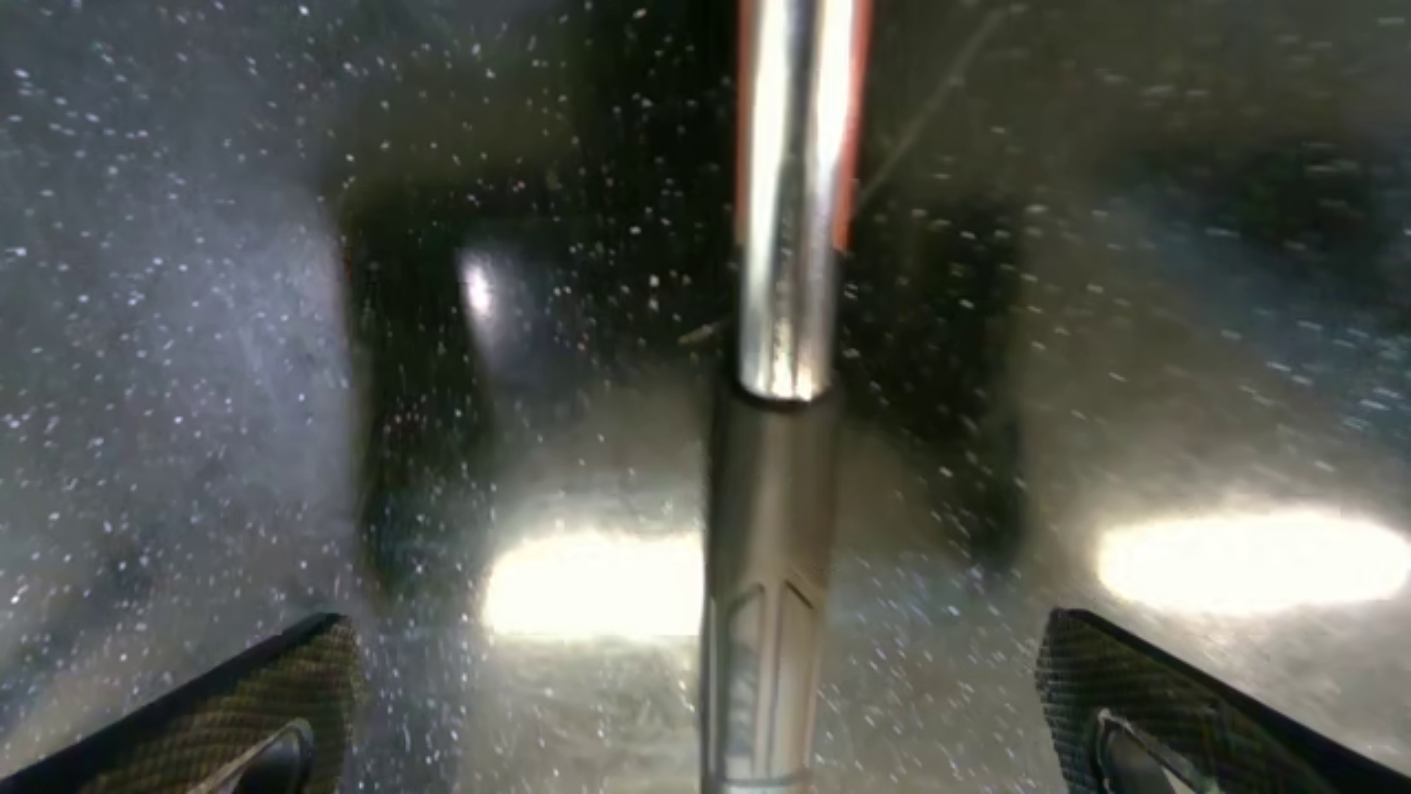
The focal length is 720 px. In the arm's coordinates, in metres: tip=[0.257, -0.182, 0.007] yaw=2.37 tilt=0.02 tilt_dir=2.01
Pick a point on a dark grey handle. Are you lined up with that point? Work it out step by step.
Dark grey handle: pixel (759, 585)
Spot straight below the gripper: (703, 593)
Offset right in the image: about 0.008 m
Offset up in the image: about 0.003 m
Image right, in the arm's axes = (cos(yaw), sin(yaw)) = (cos(2.37), sin(2.37)) = (-0.717, 0.697)
Image up, in the arm's axes = (-sin(yaw), cos(yaw)) = (-0.697, -0.717)
Move = offset right * image right + offset up * image up = 0.008 * (-0.717, 0.697) + 0.003 * (-0.697, -0.717) = (-0.008, 0.003) m
New position = tip + move = (0.257, -0.182) + (-0.008, 0.003) = (0.249, -0.179) m
Length of the move = sqrt((-0.008)^2 + 0.003^2) = 0.009 m
Lined up (within 0.02 m)? 0.009 < 0.02, so yes
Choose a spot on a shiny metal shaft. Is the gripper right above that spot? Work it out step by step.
Shiny metal shaft: pixel (788, 199)
Spot straight below the gripper: (703, 593)
Offset right in the image: about 0.009 m
Offset up in the image: about 0.056 m
Image right, in the arm's axes = (cos(yaw), sin(yaw)) = (cos(2.37), sin(2.37)) = (-0.717, 0.697)
Image up, in the arm's axes = (-sin(yaw), cos(yaw)) = (-0.697, -0.717)
Move = offset right * image right + offset up * image up = 0.009 * (-0.717, 0.697) + 0.056 * (-0.697, -0.717) = (-0.045, -0.034) m
New position = tip + move = (0.257, -0.182) + (-0.045, -0.034) = (0.212, -0.216) m
Length of the move = sqrt((-0.045)^2 + (-0.034)^2) = 0.056 m
Lined up (within 0.02 m)? 0.056 >= 0.02, so no
